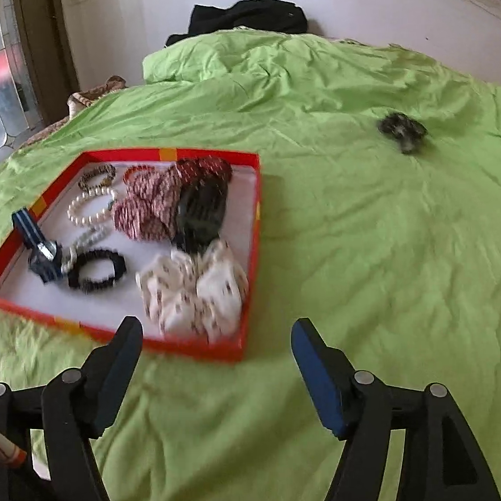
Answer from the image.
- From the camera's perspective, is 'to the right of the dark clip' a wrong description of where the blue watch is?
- yes
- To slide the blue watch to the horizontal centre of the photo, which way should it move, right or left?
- right
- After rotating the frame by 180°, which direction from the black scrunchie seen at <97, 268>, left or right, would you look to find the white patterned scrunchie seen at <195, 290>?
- left
